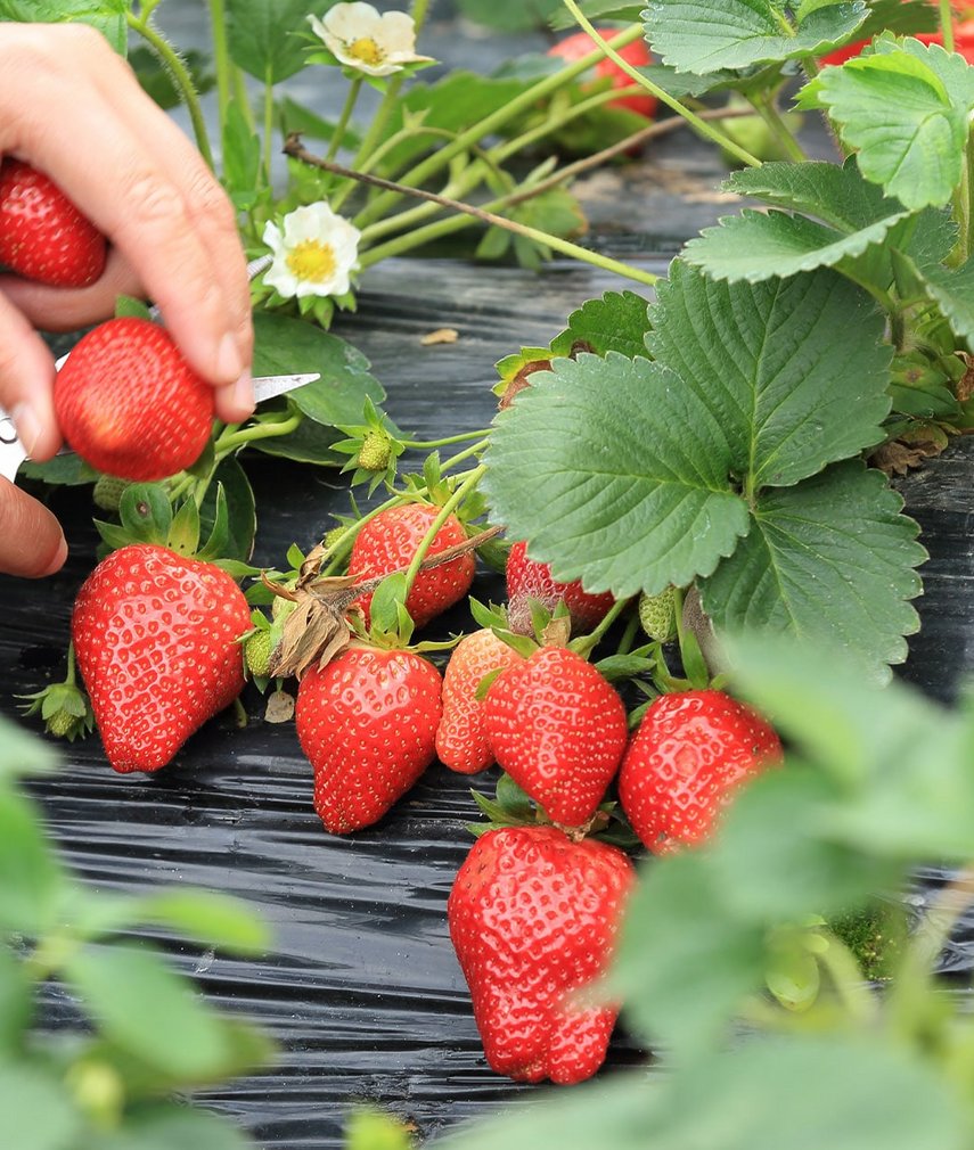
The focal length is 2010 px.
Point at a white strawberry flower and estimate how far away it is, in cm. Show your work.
Position in the image: (312, 252)
Opposite edges: (269, 284), (350, 223)
Apparent size = √((350 - 269)² + (284 - 223)²) = 101 px
Physical size ≈ 2.8 cm
Distance from the camera = focal length × physical size / apparent size = 2010 × 2.8 / 101 = 55.7 cm
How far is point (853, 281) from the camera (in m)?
0.435
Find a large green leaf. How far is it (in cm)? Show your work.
Position in the image: (614, 475)
Opposite edges: (504, 411), (734, 547)
Apparent size = √((734 - 504)² + (547 - 411)²) = 267 px
Physical size ≈ 5.6 cm
Distance from the camera = focal length × physical size / apparent size = 2010 × 5.6 / 267 = 42.2 cm
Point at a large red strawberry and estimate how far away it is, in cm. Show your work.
Position in the image: (538, 946)
Opposite edges: (535, 827), (542, 1077)
Apparent size = √((542 - 535)² + (1077 - 827)²) = 250 px
Physical size ≈ 5.0 cm
Distance from the camera = focal length × physical size / apparent size = 2010 × 5.0 / 250 = 40.2 cm
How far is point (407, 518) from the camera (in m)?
0.464
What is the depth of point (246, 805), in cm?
46.3
